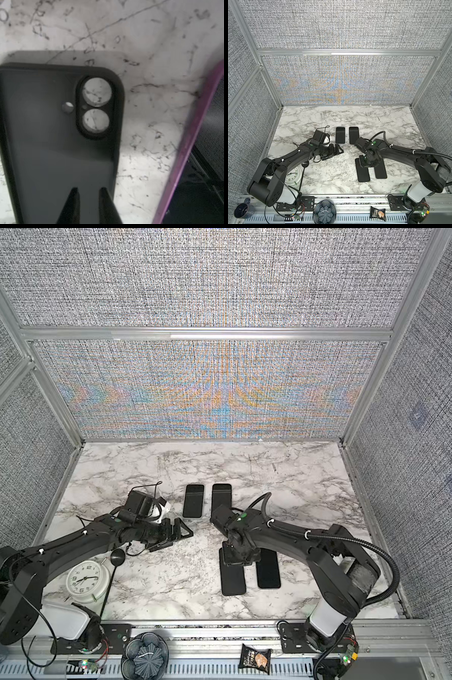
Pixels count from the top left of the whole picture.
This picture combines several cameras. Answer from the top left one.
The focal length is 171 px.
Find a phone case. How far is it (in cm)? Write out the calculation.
Position in the image: (54, 160)
Edge pixels: (0, 154), (118, 160)
Span in the image = √((118 - 0)² + (160 - 154)²) = 118 px
Real span ≈ 7.9 cm
Depth = focal length × real span / span in the image = 171 × 7.9 / 118 = 11.4 cm
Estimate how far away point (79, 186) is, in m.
0.13
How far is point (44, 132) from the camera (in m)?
0.11
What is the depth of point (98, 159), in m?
0.12
